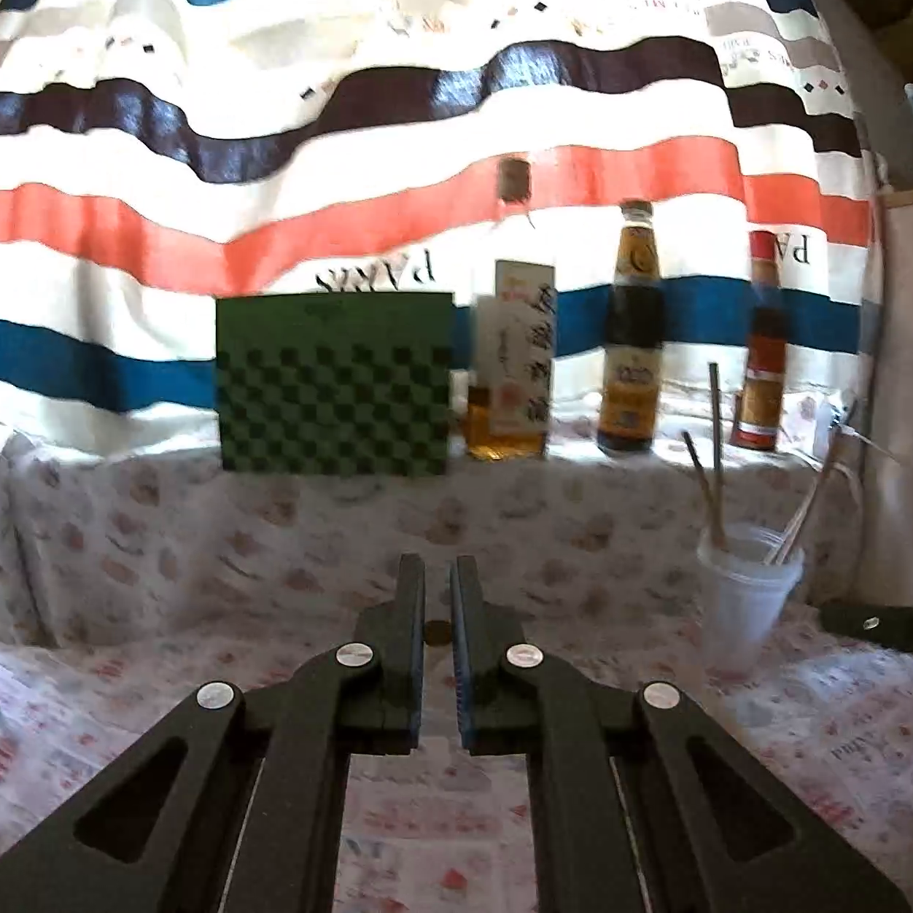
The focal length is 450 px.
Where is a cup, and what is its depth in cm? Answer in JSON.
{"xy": [746, 598], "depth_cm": 26.3}
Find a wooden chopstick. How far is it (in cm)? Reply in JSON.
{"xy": [717, 451], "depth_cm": 28.1}
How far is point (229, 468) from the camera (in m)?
0.32
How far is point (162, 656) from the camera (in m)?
0.32
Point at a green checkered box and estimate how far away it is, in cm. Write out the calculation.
Location: (336, 385)
Endpoints: (335, 292), (335, 475)
Size in the image = 475 - 292 = 183 px
Physical size ~ 13.1 cm
Distance = focal length * physical size / size in the image = 450 * 13.1 / 183 = 32.2 cm
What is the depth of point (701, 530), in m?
0.38
